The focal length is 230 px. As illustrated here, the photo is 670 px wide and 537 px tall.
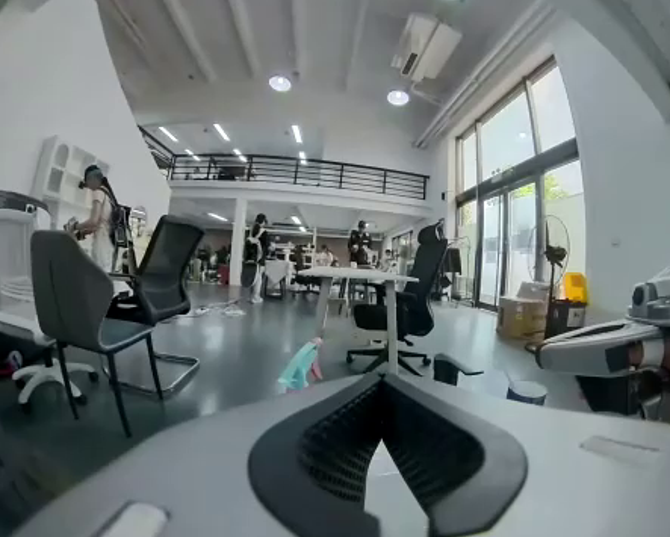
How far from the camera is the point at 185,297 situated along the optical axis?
144.9cm

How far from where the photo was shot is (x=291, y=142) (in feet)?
24.163

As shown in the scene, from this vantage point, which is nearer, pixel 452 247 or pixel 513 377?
pixel 513 377

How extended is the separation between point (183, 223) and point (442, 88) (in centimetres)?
613.3

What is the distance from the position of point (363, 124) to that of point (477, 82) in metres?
3.265

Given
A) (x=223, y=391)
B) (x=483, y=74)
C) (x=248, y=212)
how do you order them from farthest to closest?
1. (x=248, y=212)
2. (x=483, y=74)
3. (x=223, y=391)

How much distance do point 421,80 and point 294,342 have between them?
18.496 ft

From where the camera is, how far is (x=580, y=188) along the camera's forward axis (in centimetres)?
184.4

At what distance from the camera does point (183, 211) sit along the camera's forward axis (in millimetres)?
6508

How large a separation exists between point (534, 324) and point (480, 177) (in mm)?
3420

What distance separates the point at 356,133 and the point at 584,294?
20.566 ft

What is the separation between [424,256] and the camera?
1643mm

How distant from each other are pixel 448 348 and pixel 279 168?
601.2 cm

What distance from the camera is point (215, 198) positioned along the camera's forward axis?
5670mm

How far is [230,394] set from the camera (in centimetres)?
122.2

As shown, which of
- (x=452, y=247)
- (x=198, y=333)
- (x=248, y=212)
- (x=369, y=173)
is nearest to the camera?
(x=198, y=333)

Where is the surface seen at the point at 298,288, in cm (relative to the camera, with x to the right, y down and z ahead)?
(-85.4, 45.8, 539.7)

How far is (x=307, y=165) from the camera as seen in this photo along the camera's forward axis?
234.10 inches

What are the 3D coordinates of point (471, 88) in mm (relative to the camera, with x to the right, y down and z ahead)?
(2592, -3728, 3385)

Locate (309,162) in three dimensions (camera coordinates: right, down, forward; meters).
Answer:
(-0.760, -2.874, 5.979)

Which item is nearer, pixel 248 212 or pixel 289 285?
pixel 289 285

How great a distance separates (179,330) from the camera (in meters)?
2.206
